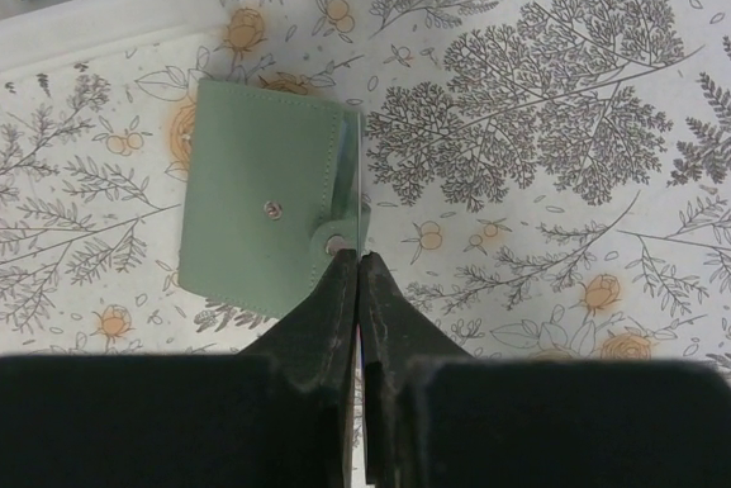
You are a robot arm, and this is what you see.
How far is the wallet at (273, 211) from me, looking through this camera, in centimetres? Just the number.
24.7
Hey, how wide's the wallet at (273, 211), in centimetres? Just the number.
8.6
